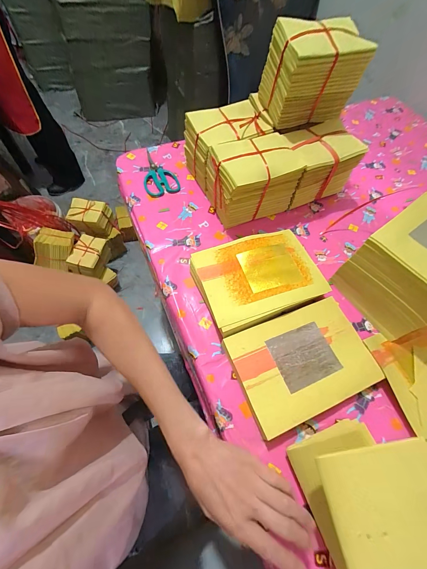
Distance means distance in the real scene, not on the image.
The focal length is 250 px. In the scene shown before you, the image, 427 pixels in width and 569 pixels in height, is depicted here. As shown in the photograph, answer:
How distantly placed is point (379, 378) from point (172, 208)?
1.713 feet

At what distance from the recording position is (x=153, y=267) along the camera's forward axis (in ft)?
1.72

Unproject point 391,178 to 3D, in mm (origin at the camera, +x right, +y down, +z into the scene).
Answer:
(481, -287, 690)

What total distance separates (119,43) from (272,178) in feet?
5.79

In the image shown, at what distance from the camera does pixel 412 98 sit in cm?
100.4

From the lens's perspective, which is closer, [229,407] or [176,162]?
[229,407]

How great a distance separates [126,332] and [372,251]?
1.342 ft

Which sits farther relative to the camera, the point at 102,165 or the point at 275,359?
the point at 102,165

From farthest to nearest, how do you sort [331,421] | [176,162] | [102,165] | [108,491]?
1. [102,165]
2. [176,162]
3. [331,421]
4. [108,491]

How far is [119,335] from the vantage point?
0.32 m

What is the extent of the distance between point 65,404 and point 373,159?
0.89 m

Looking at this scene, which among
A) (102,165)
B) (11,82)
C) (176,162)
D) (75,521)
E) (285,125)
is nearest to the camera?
(75,521)

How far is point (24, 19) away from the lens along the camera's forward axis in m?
1.68

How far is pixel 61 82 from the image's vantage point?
74.33 inches

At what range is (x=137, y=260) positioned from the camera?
1.36m

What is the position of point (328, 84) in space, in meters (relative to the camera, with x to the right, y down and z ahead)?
(0.222, -0.385, 0.491)

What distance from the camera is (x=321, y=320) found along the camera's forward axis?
1.505 ft

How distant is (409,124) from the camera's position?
79.1 cm

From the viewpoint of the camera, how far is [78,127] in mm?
2032

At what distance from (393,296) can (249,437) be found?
1.109 feet

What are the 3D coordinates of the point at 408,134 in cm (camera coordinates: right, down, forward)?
(59.1, -45.4, 77.1)

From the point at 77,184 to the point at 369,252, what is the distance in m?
1.79

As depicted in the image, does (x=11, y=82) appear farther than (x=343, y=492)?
Yes
